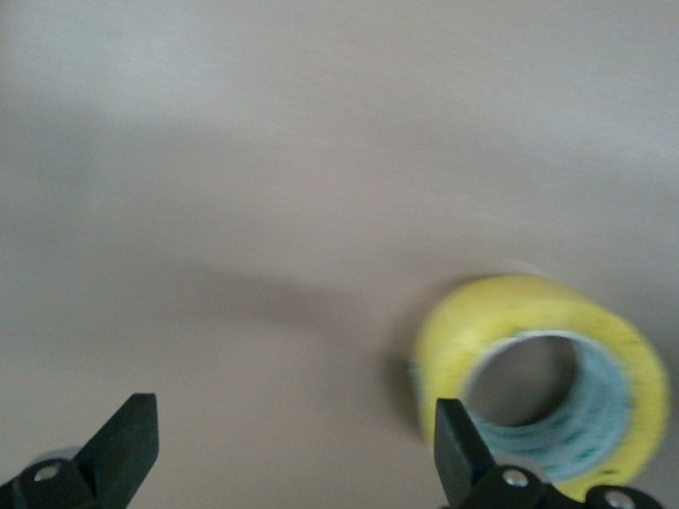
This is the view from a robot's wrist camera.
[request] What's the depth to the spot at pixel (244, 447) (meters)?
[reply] The spot at pixel (244, 447) sits about 0.290 m away.
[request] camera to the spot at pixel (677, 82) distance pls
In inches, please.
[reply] Somewhere near 9.4 in.
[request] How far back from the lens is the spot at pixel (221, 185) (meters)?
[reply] The depth is 0.260 m.
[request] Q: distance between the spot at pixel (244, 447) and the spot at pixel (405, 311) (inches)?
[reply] Around 5.1 in.
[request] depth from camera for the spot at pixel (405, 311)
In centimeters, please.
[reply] That's 26.9 cm.
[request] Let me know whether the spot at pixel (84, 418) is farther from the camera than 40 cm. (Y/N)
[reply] N
